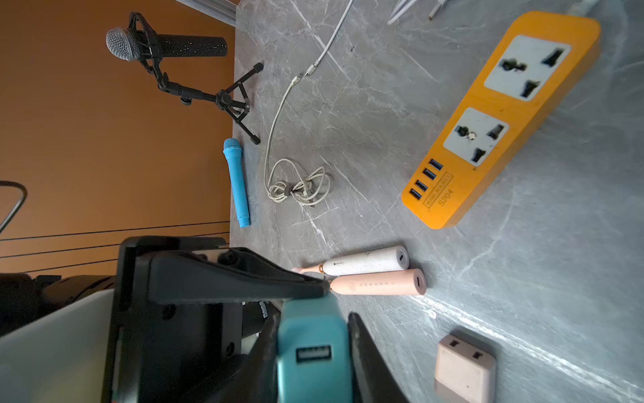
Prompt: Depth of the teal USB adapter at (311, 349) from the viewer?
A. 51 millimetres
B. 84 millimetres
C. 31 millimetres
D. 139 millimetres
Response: B

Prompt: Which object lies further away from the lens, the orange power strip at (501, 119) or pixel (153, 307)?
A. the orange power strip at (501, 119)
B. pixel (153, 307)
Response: A

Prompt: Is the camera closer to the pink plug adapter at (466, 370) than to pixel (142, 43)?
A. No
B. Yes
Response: B

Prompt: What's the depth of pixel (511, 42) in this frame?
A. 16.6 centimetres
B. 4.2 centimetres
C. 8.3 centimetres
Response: A

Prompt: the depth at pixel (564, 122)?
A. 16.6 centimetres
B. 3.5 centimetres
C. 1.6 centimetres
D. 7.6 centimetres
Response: A

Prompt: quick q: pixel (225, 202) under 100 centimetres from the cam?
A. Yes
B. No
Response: A

